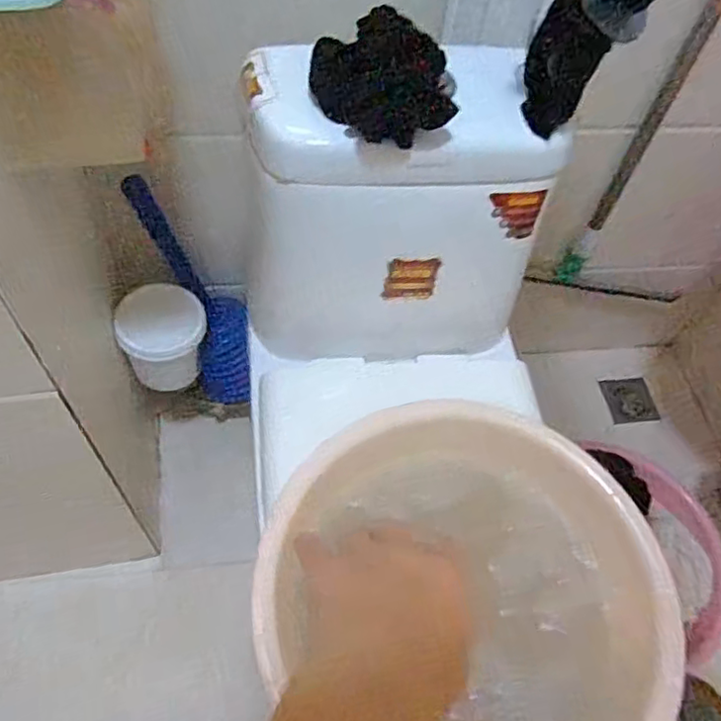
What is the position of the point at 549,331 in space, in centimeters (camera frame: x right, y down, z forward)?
(40.7, -6.2, 136.4)

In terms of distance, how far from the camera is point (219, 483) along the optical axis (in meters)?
1.212

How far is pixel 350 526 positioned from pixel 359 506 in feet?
0.066

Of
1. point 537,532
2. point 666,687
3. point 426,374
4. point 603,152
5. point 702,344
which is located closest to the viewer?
point 666,687

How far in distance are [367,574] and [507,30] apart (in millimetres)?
598

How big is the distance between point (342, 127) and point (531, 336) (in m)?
0.884

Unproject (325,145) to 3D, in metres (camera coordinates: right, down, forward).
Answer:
(-0.033, -0.202, 0.585)

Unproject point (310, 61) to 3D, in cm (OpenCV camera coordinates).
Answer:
(-4.9, -28.9, 60.1)

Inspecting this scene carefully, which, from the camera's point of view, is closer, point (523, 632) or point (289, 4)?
point (523, 632)

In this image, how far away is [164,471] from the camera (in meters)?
1.142

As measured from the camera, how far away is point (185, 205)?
0.860 m

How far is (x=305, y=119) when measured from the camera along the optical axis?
0.586 metres

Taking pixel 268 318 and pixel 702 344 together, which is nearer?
pixel 268 318

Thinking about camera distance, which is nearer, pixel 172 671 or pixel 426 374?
pixel 426 374

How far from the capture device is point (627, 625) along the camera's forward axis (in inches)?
21.75

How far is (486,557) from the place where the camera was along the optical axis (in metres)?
0.599

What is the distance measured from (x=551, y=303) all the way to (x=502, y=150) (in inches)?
31.49

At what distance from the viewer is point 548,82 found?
598mm

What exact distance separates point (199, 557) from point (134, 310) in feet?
1.699

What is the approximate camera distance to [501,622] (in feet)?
1.890

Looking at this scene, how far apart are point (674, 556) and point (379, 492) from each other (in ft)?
2.344

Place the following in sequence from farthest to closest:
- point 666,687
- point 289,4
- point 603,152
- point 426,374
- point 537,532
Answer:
point 603,152 > point 426,374 > point 289,4 > point 537,532 > point 666,687

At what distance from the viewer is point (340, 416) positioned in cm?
82.2
